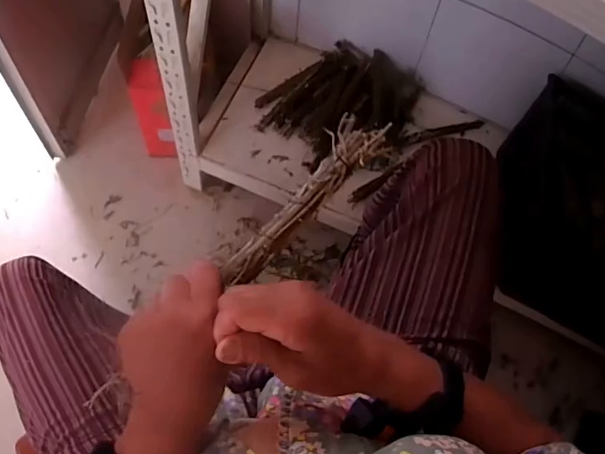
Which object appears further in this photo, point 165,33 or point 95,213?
point 95,213

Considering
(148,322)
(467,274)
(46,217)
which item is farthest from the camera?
(46,217)

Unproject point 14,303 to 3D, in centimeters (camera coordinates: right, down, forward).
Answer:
(-34.3, 9.5, 52.3)

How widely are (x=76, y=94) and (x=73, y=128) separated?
93 mm

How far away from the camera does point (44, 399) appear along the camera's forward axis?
46.2cm

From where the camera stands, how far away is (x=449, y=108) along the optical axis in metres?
1.208

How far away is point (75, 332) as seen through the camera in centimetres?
52.0

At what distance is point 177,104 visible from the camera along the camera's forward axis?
87.7 cm

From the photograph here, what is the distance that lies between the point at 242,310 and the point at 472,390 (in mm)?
194

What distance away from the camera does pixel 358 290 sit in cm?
55.2

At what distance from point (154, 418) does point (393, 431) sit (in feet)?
0.599

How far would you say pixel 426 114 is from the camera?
1172mm

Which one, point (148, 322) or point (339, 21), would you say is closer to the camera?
point (148, 322)

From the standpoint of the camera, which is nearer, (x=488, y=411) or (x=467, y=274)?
(x=488, y=411)

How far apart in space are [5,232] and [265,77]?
75.8cm

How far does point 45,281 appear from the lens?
56.2cm

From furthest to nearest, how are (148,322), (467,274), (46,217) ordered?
(46,217)
(467,274)
(148,322)

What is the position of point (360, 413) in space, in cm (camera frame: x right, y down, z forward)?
(5.1, 14.2, 36.9)

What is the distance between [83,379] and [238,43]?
96.8cm

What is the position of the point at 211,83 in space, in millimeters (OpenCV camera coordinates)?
(-215, -356, 1182)

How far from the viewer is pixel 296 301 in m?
0.308

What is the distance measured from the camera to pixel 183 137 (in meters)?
0.978

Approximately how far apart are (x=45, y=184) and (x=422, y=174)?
3.180 ft
